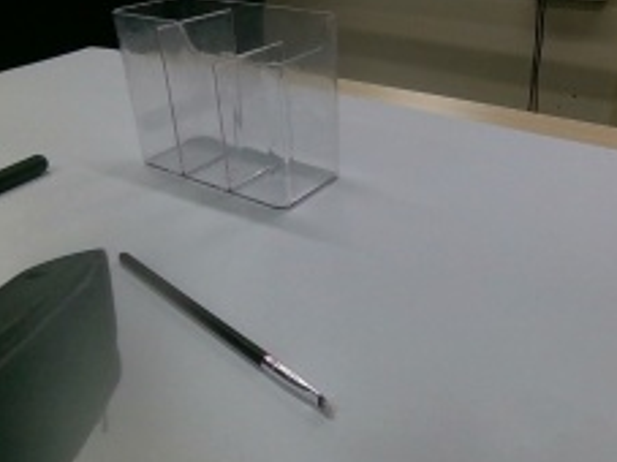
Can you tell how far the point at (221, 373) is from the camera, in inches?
around 9.2 inches
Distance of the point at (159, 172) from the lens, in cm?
around 39.6 centimeters
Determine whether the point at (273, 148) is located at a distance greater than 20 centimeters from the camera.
yes
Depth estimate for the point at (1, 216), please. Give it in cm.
around 35.5 centimeters
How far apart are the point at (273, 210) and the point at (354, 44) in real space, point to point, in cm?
around 143.2 centimeters
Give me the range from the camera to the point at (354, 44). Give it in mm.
around 1671 millimeters
